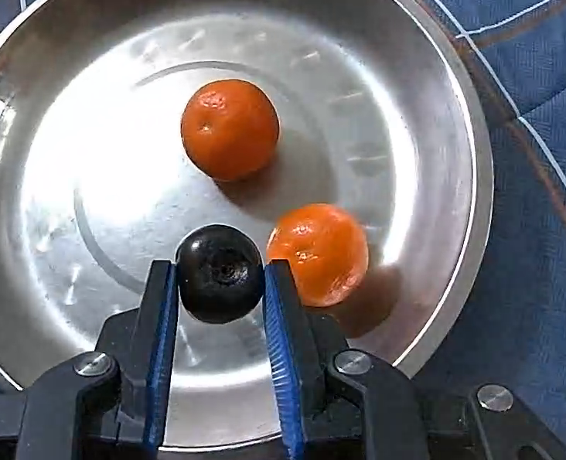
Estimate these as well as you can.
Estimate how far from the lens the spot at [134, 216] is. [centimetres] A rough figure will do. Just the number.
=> 19
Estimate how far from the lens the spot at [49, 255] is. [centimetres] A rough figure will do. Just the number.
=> 19
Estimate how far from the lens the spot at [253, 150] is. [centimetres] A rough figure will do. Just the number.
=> 17
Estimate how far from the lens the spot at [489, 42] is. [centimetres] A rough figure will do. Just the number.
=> 21
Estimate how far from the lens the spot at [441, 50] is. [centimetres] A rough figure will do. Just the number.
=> 17
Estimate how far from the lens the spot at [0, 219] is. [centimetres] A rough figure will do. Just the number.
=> 19
